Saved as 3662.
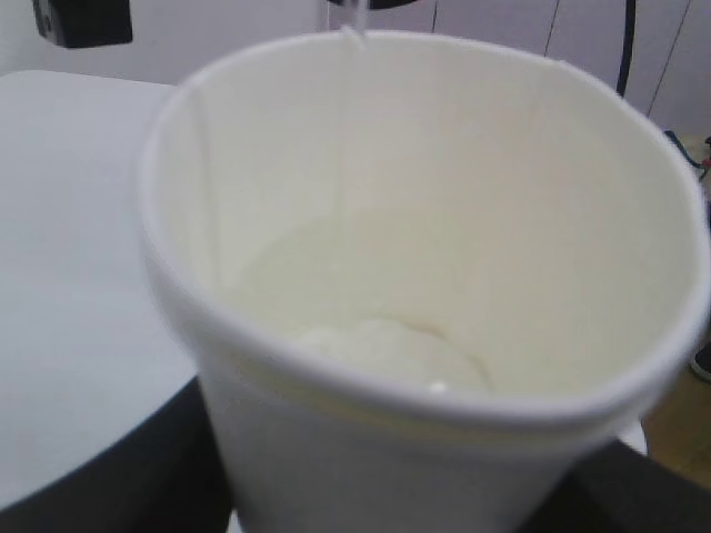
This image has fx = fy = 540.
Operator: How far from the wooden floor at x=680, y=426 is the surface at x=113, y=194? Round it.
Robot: 1.18 meters.
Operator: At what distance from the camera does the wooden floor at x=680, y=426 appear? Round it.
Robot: 1.12 meters.
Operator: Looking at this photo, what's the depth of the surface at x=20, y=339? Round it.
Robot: 0.28 meters.
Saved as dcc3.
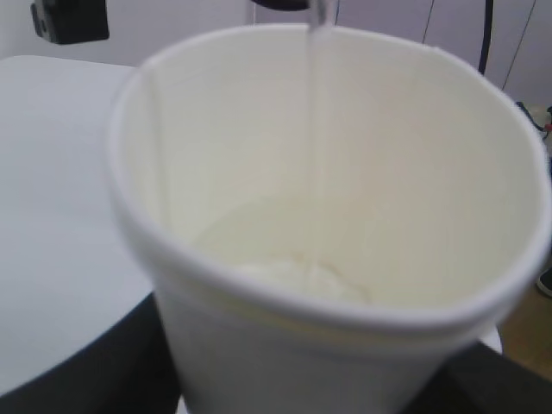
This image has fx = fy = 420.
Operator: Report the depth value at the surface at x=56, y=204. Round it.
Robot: 0.33 meters.
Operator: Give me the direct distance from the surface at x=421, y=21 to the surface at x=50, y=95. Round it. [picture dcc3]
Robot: 1.51 meters.
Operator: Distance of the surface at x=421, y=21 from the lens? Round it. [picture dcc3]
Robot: 1.64 meters.
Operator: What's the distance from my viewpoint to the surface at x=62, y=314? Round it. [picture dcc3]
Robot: 0.25 meters.
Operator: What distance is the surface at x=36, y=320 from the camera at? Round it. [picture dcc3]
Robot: 0.24 meters.
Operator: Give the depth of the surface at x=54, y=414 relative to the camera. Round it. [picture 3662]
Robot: 0.24 meters.
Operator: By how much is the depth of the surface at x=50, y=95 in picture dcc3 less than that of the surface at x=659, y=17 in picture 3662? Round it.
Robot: 1.14 meters.
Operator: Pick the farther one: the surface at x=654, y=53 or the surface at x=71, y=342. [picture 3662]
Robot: The surface at x=654, y=53.
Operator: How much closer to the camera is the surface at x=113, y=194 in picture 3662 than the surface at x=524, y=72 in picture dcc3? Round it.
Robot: 1.37 meters.
